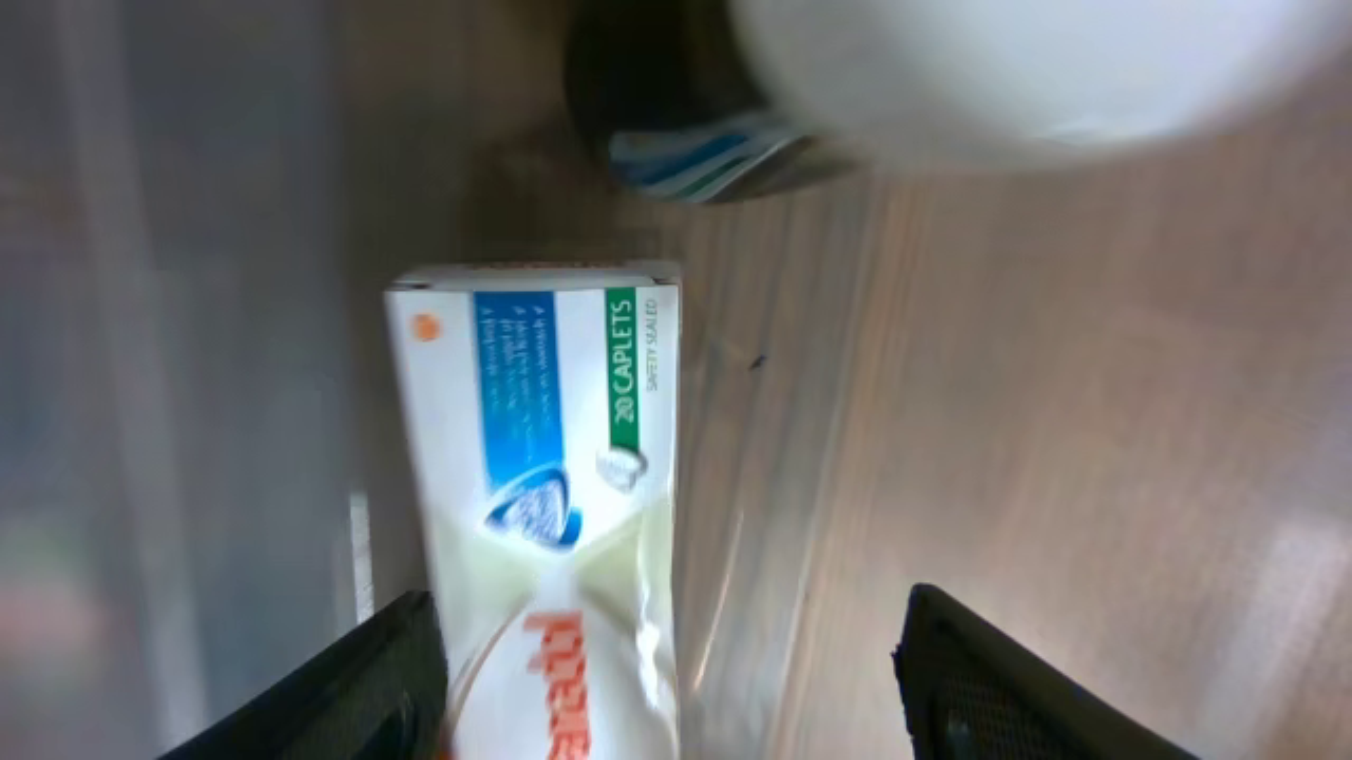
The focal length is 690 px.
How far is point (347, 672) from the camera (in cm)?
7.0
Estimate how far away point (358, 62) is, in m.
0.134
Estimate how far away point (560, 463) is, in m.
0.128
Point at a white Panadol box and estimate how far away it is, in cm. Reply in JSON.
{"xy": [537, 349], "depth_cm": 12.1}
